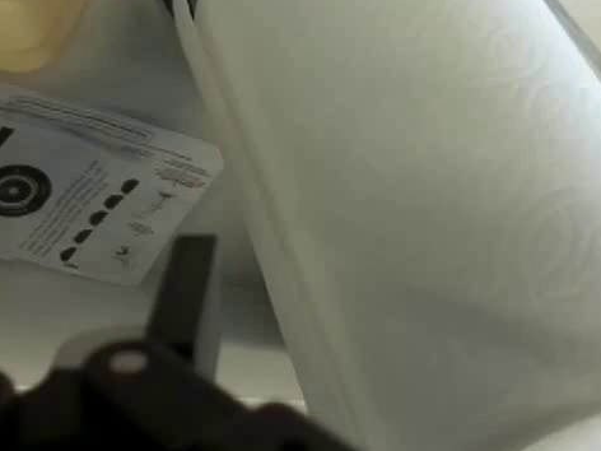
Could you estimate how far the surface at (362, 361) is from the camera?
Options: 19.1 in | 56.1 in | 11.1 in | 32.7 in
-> 11.1 in
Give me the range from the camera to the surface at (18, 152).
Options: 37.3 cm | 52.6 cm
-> 52.6 cm
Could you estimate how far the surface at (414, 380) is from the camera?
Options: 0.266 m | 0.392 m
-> 0.266 m
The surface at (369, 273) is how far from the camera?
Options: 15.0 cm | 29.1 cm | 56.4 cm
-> 29.1 cm
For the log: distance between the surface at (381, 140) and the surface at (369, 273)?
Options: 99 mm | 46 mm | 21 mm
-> 46 mm
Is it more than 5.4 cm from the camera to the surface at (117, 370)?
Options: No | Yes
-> Yes
